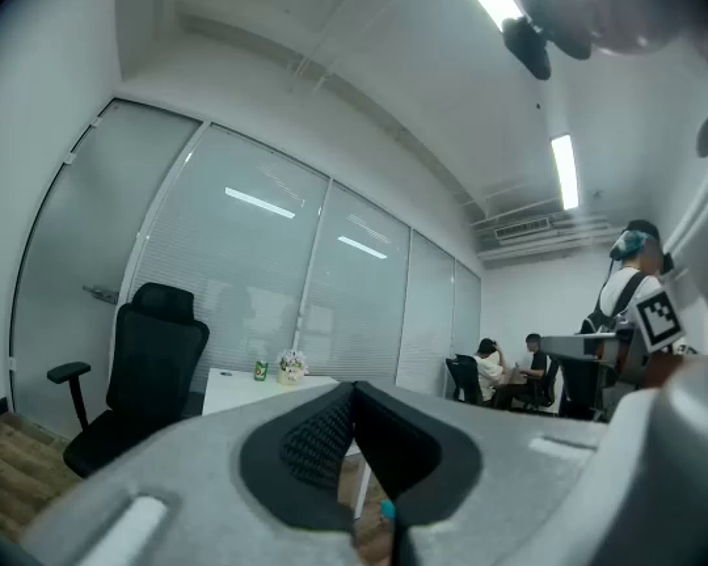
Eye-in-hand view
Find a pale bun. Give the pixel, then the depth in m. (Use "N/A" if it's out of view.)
N/A
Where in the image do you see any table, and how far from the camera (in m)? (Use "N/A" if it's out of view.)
(269, 387), 0.9 meters
